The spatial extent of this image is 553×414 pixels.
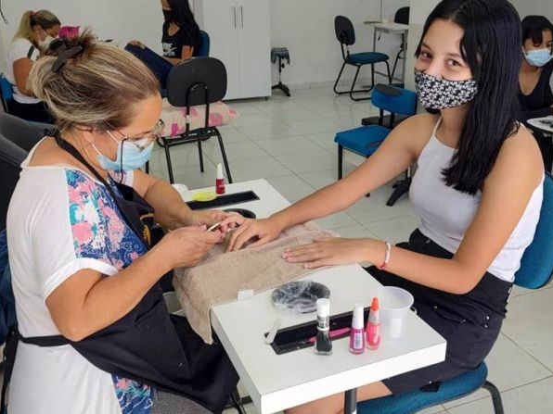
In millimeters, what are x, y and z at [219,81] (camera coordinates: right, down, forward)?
(-370, -819, 3573)

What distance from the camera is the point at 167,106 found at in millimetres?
3632

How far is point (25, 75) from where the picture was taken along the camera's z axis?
368 centimetres

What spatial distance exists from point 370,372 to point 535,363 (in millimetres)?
1420

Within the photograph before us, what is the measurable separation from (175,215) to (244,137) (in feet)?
11.7

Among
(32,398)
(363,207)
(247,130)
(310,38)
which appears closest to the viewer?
(32,398)

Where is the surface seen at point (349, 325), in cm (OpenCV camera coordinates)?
(15, 24, 112)

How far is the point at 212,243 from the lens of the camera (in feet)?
4.44

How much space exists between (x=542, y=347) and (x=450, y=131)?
4.05ft

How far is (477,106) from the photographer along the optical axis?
134 centimetres

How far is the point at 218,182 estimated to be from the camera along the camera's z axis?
5.93 feet

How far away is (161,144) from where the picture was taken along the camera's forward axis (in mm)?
3961

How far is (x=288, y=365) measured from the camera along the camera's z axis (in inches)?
40.0

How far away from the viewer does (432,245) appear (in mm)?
1505

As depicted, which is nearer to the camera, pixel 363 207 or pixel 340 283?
pixel 340 283

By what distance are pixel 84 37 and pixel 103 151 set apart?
243mm

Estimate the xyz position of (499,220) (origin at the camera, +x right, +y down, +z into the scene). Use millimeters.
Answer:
(507, 32, 1258)

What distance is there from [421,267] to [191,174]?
3.10 m

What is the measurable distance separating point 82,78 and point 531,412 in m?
1.78

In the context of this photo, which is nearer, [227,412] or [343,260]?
[343,260]

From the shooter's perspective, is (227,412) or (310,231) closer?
(310,231)

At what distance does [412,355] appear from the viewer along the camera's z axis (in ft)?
3.47

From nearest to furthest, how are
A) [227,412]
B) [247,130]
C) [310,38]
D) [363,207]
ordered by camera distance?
[227,412] → [363,207] → [247,130] → [310,38]
